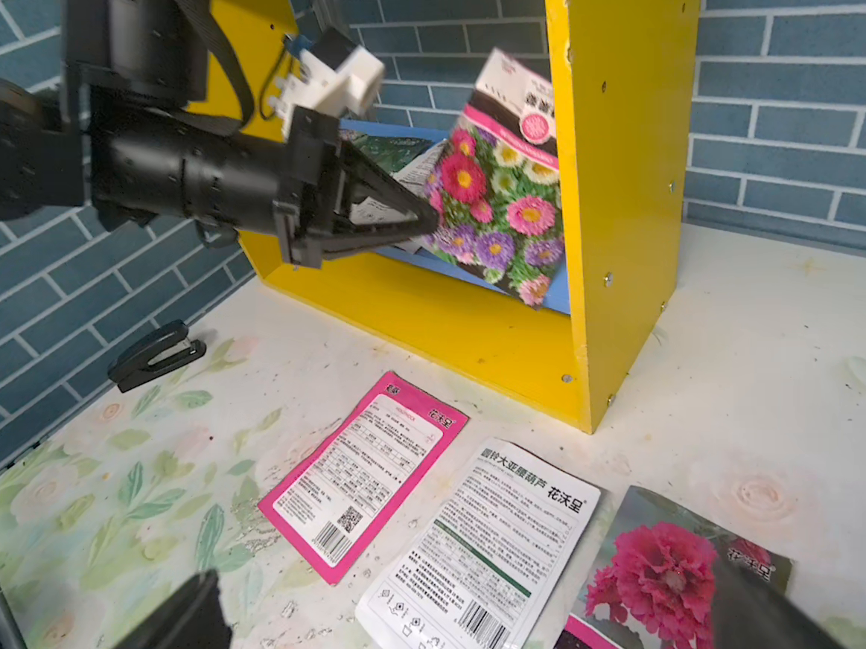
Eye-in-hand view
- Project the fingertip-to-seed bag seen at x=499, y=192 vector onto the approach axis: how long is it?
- About 301 millimeters.
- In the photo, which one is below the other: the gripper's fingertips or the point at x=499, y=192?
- The gripper's fingertips.
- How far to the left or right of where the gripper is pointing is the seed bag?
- Right by 30 millimeters.
